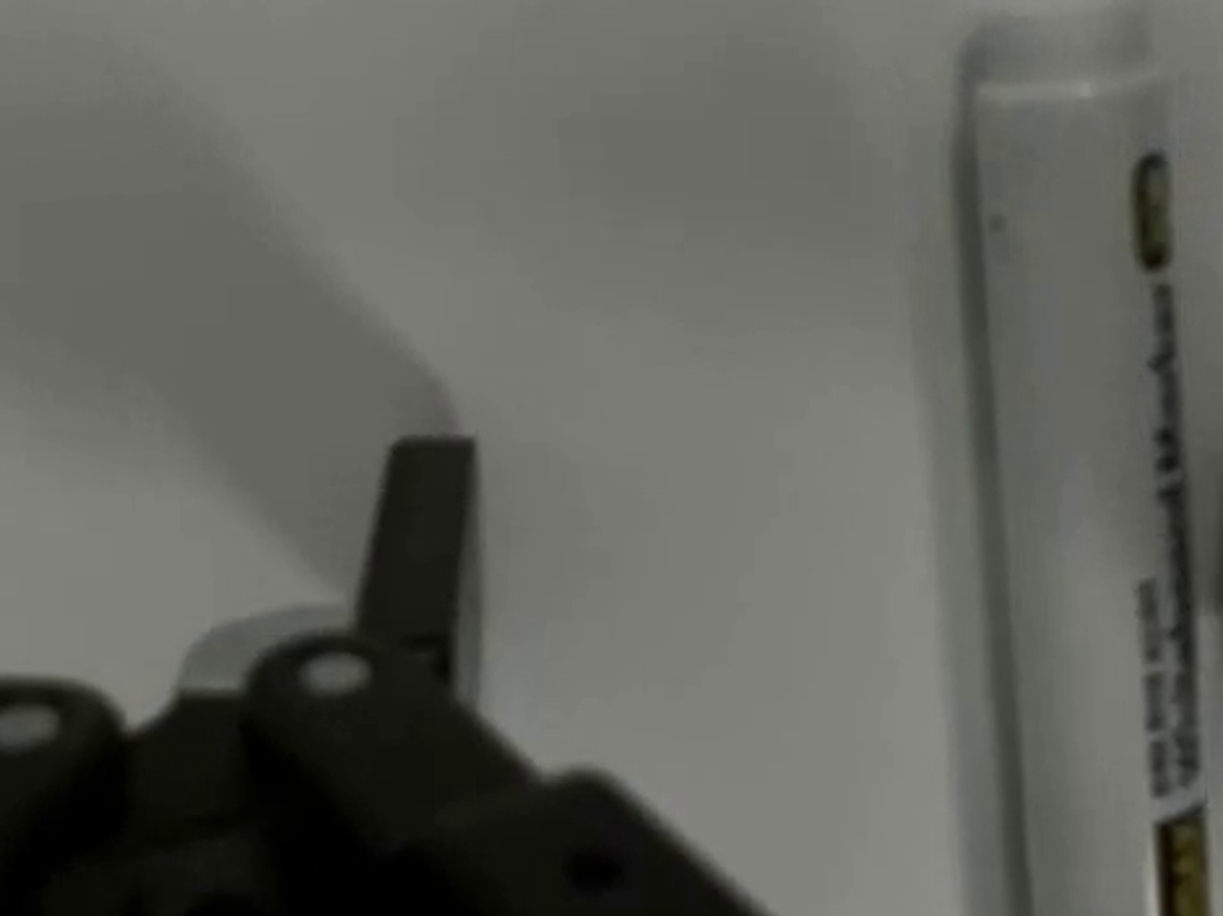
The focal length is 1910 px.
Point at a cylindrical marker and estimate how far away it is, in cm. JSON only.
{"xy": [1078, 412], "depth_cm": 16.5}
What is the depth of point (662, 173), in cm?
16.5
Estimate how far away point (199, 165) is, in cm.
16.3
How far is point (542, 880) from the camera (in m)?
0.093
